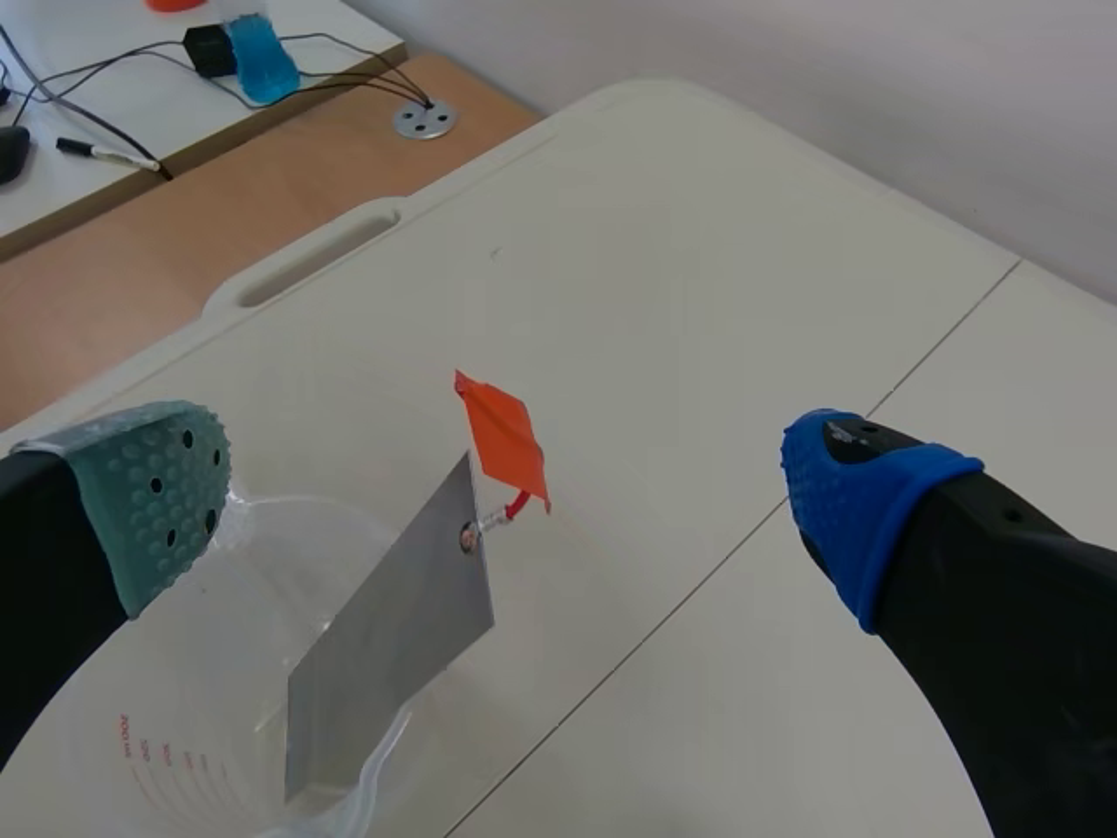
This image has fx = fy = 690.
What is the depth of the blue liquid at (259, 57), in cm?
81.7
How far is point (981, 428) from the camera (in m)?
0.308
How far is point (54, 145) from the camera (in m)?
0.778
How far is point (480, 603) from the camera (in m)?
0.145
